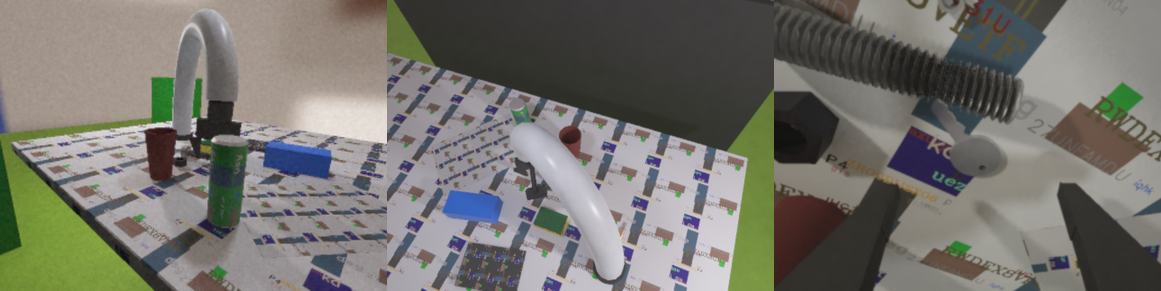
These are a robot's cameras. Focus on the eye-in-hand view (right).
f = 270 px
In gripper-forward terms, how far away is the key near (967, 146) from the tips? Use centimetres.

2.5 cm

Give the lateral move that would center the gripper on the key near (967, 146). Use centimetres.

left 0.6 cm

